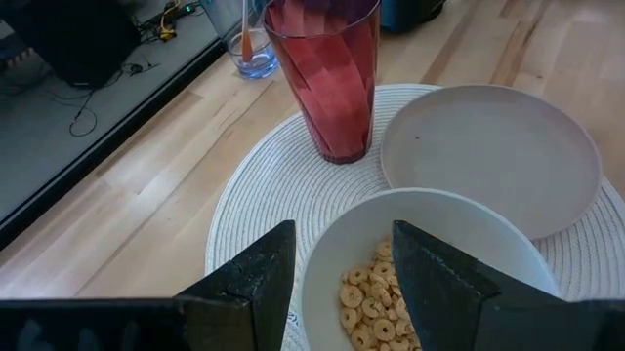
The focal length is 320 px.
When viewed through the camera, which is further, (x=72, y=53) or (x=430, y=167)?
(x=72, y=53)

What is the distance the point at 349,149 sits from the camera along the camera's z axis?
32.3 centimetres

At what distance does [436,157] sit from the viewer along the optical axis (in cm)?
32.3

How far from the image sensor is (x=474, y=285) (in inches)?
2.46

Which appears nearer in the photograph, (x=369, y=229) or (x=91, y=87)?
(x=369, y=229)

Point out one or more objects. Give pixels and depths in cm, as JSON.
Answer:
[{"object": "orange-handled spoon", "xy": [247, 39], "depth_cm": 42.5}]

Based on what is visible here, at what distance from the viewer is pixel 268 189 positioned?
34.3 cm

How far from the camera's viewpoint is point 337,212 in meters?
0.312

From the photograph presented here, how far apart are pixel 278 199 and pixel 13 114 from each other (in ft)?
9.029

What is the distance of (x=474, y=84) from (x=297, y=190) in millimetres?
248

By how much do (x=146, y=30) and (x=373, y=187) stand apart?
285.2cm

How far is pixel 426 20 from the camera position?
0.465 metres

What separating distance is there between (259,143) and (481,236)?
26.2 cm

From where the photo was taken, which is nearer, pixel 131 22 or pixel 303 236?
pixel 303 236

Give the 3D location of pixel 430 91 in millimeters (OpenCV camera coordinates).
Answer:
(140, -106, 383)

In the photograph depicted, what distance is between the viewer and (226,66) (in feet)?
1.637

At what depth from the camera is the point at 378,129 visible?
14.32 inches

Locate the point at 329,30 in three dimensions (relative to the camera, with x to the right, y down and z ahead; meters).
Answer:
(0.013, -0.134, 0.287)
